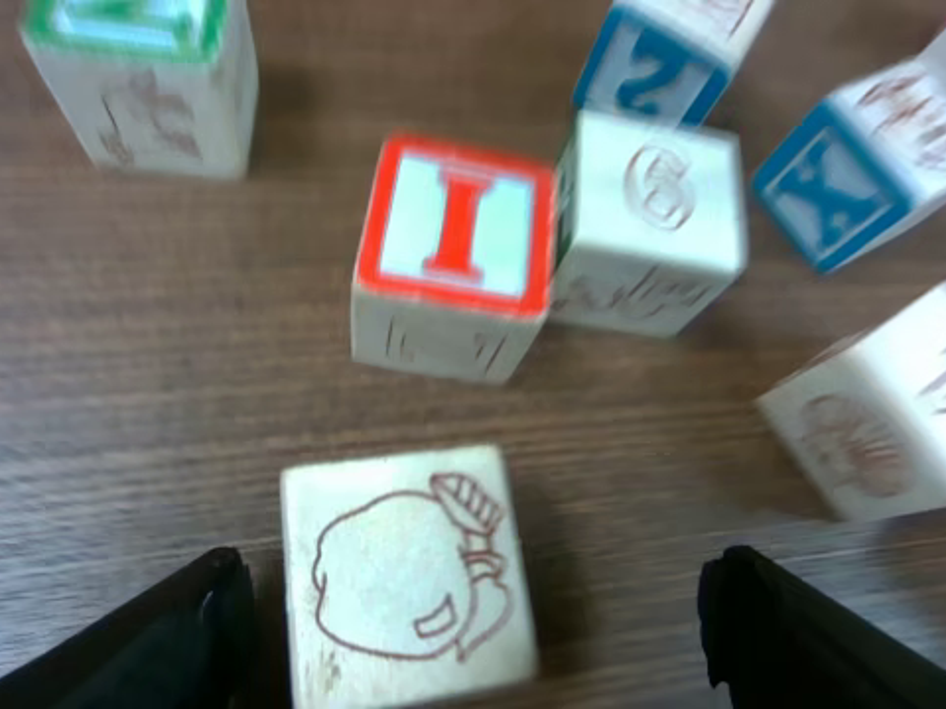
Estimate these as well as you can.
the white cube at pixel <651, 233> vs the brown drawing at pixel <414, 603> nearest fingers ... the brown drawing
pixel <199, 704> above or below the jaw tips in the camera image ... below
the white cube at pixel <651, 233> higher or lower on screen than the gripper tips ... higher
